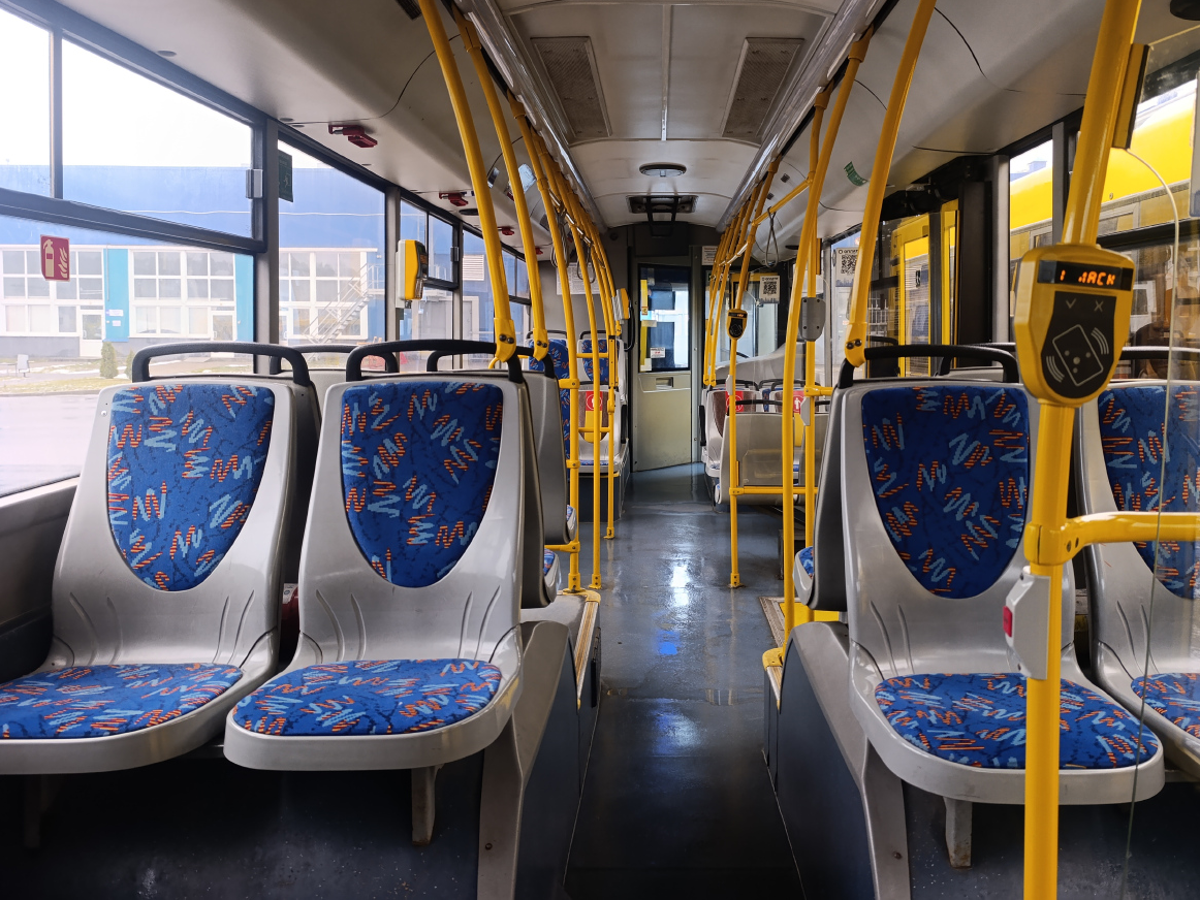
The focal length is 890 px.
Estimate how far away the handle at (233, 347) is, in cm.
184.0
